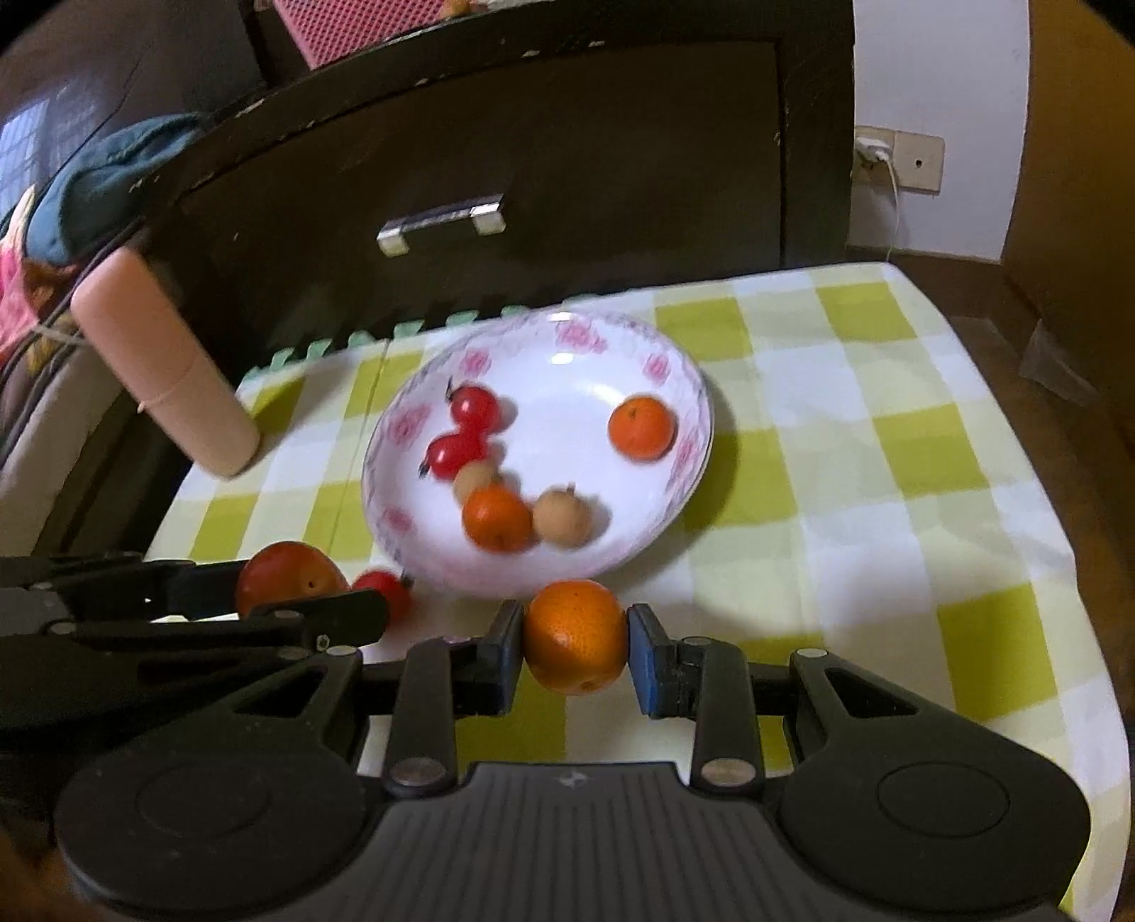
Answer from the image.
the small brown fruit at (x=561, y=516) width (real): 2.6 cm.
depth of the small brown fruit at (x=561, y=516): 23.0 cm.
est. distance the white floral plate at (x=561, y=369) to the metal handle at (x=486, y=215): 11.4 cm.
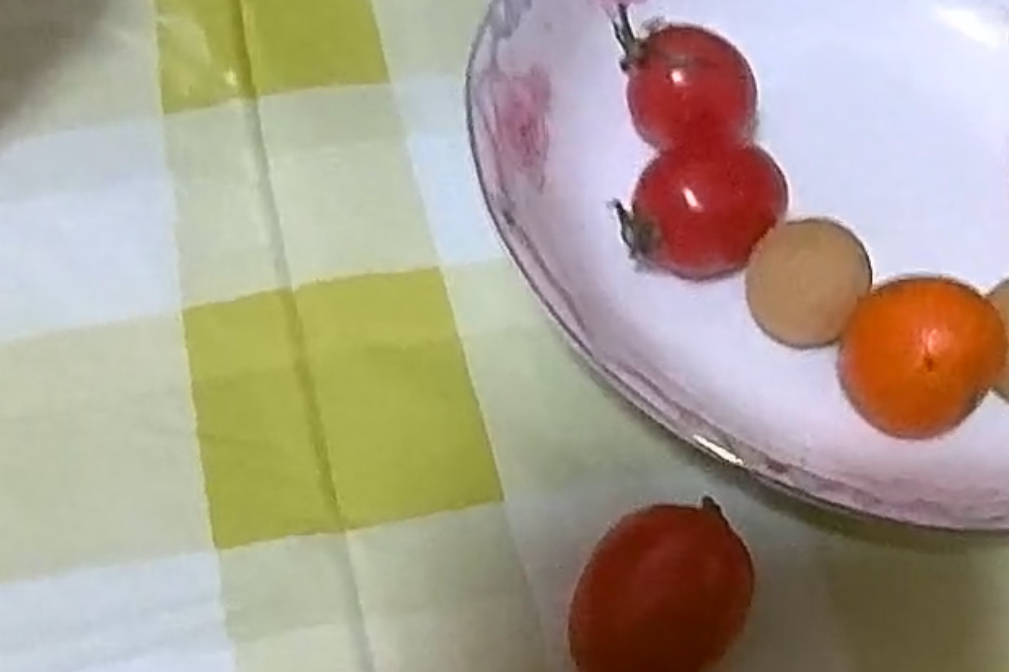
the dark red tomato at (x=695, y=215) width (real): 2.7 cm.
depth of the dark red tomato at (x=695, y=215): 23.5 cm.
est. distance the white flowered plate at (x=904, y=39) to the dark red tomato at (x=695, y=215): 10.3 cm.
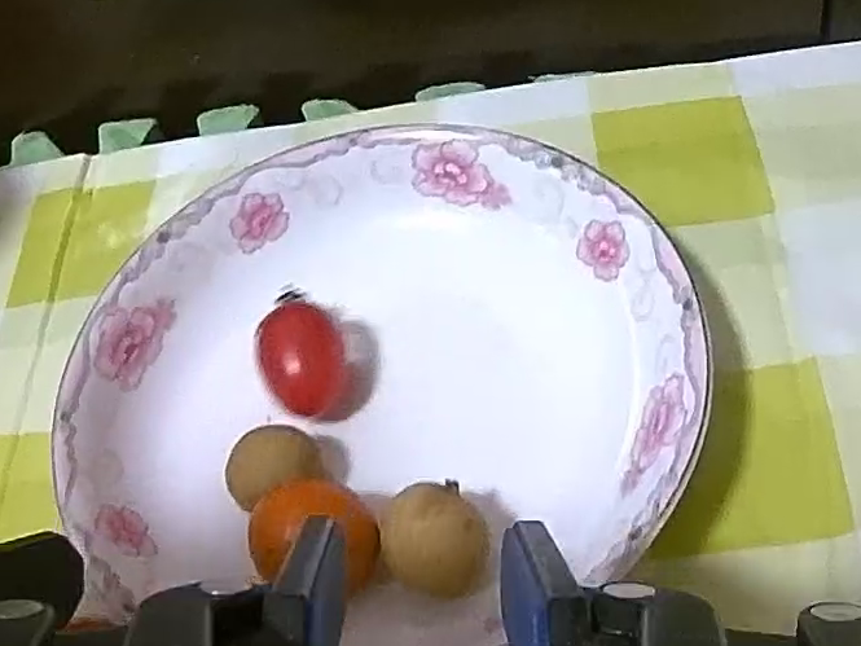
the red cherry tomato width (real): 3.2 cm.
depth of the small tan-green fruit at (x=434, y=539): 22.5 cm.
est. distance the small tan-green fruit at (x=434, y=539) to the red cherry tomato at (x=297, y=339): 7.6 cm.
